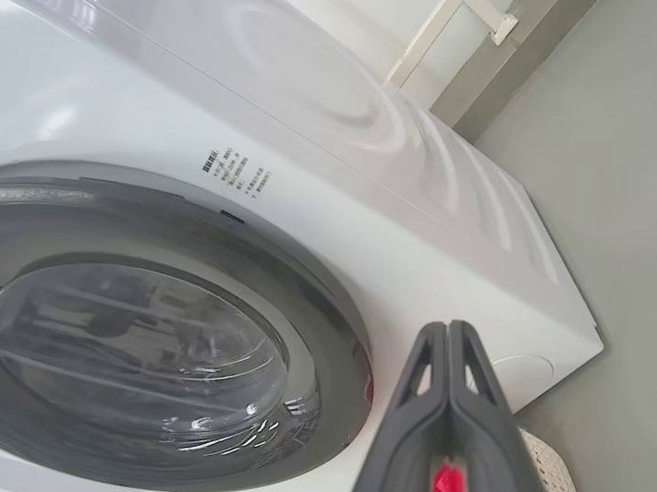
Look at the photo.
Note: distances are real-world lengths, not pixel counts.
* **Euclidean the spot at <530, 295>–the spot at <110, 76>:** 44.0 cm
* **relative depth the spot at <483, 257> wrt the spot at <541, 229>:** -25.0 cm
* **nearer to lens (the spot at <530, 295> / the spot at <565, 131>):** the spot at <530, 295>
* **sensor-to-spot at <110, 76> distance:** 38.8 cm
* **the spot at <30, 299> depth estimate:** 55.1 cm
